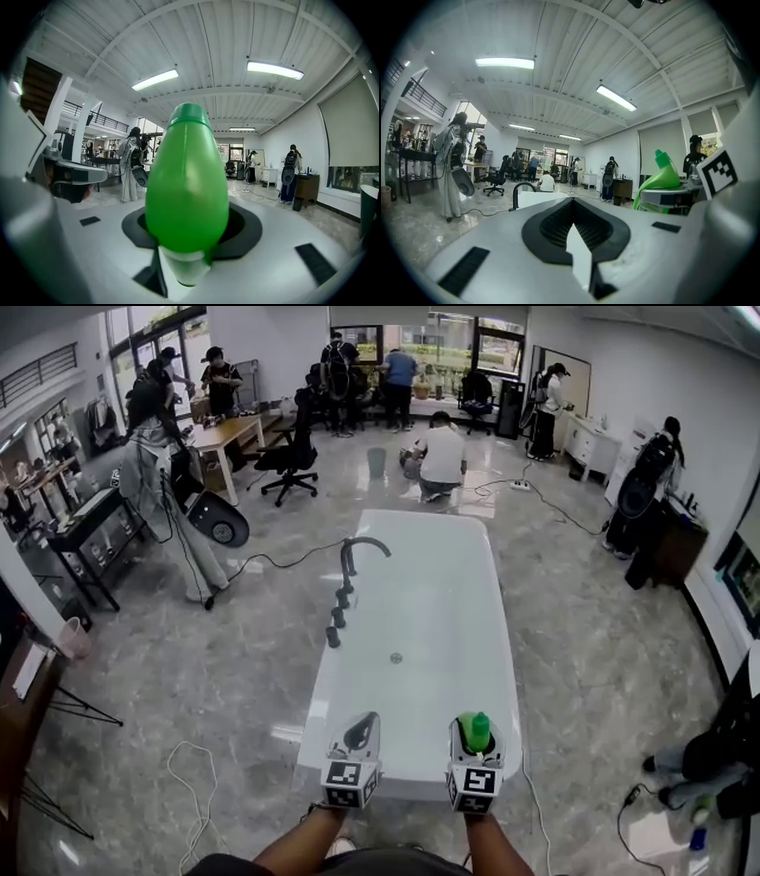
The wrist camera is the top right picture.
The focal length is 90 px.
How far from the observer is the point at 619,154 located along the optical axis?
356.6 centimetres

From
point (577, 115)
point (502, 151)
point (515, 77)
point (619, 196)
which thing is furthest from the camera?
point (502, 151)

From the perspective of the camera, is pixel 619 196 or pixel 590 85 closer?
pixel 590 85

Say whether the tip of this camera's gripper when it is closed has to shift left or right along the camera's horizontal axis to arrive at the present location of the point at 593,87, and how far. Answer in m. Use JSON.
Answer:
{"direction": "right", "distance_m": 0.503}

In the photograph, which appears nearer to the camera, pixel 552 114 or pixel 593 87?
pixel 593 87

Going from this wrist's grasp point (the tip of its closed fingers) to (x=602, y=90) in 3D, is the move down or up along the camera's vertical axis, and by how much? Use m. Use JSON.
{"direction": "up", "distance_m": 1.292}

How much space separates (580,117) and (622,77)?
6.694 feet

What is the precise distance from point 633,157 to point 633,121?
4.412 feet

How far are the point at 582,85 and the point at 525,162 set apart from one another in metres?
4.538

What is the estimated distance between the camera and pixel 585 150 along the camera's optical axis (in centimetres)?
564.9

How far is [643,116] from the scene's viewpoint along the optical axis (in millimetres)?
2452

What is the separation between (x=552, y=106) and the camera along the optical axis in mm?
2770

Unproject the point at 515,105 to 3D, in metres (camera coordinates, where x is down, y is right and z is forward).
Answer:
(-1.686, -2.056, 2.697)

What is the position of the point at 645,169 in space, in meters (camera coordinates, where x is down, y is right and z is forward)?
(0.607, 2.488, 2.486)

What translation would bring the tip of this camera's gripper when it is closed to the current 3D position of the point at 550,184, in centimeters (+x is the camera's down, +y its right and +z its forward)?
(89.3, -66.7, 244.1)

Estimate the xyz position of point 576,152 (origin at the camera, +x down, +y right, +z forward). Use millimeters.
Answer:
(12, 281, 5437)

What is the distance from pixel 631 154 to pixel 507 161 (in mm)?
4231

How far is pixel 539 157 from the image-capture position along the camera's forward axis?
4.829m

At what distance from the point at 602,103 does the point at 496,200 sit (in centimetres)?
394.5

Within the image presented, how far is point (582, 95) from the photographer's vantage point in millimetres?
2187

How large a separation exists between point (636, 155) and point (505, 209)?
419.3cm

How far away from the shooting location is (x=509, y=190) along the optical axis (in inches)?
101.75

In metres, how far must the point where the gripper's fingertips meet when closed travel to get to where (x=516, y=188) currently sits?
0.815

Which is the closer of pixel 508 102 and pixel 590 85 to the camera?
pixel 590 85

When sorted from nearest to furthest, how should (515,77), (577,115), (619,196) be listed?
1. (515,77)
2. (619,196)
3. (577,115)

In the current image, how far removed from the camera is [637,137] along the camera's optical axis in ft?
9.433

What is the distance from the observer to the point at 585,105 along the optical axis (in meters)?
2.406
